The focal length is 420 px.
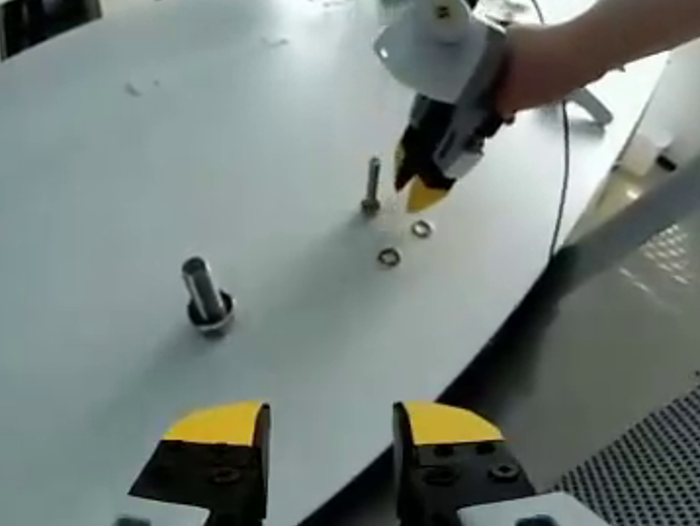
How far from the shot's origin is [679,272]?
349mm

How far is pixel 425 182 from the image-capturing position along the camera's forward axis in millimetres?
333

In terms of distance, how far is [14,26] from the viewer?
255.0cm

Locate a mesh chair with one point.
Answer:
(689,331)

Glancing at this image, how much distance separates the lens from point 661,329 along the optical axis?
0.306 meters

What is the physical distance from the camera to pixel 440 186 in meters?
0.328

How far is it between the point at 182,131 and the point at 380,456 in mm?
421

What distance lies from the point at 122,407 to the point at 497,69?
13.85 inches

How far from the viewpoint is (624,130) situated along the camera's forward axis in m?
0.540

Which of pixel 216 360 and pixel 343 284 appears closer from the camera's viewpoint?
pixel 216 360

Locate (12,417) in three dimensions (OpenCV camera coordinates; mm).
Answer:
(-255, 129, 224)

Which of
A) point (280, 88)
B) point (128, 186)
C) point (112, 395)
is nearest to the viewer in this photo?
point (112, 395)

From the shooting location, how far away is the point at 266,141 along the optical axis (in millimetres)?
450

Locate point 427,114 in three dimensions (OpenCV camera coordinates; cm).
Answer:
(6.5, -12.2, 32.3)

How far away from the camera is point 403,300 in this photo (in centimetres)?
32.4

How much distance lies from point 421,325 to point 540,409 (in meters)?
0.113

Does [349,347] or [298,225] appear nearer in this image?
[349,347]

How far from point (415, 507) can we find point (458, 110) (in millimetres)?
270
